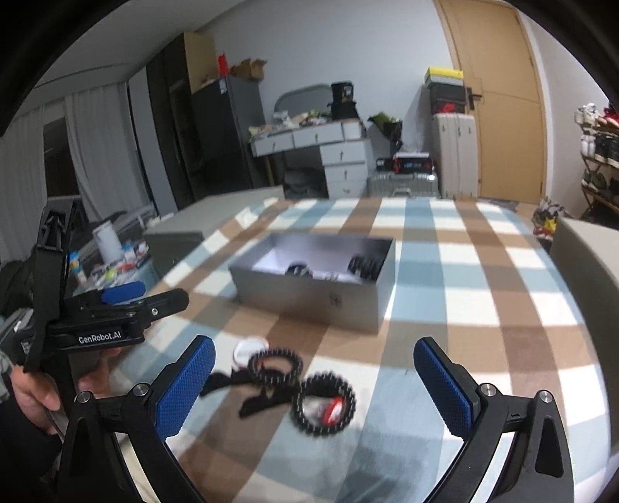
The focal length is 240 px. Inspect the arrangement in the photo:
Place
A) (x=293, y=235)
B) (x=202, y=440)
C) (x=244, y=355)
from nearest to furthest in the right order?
(x=202, y=440) < (x=244, y=355) < (x=293, y=235)

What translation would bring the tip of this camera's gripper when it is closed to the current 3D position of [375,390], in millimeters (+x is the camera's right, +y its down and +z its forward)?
(49, 65, 48)

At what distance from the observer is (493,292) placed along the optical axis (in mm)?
237

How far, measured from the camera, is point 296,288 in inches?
9.50

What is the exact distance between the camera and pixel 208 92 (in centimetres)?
157.0

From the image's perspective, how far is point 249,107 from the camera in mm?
1810

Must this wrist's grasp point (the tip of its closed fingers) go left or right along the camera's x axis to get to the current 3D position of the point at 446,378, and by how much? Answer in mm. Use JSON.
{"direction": "right", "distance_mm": 48}

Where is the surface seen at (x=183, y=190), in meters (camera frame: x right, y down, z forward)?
(-1.577, -0.932, 2.424)

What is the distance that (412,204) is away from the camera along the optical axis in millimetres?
546

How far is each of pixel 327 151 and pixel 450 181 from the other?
0.916 m

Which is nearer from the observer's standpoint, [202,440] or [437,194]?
[202,440]

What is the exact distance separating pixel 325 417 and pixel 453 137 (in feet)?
5.553

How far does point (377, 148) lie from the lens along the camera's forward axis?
1.829 m

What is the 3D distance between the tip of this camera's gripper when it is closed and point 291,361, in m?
0.106

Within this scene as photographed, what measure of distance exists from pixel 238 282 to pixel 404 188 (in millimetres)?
1357

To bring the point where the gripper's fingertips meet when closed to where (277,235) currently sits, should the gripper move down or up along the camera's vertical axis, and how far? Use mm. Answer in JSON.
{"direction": "up", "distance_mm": 84}

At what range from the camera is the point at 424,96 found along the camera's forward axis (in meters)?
1.466

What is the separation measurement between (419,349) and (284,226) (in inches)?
19.11

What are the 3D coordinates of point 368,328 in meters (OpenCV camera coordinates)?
(0.053, 0.060, 0.228)

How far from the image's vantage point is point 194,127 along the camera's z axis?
1936mm

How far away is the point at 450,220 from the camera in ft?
1.418

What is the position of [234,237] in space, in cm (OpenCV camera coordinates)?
(-19.5, -7.4, 54.7)

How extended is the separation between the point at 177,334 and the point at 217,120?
2.147 metres

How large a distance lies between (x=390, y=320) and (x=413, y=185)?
4.361 feet

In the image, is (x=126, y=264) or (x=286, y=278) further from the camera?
(x=126, y=264)

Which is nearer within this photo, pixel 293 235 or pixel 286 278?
pixel 286 278

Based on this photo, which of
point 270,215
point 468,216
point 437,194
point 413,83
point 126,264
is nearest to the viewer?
point 468,216
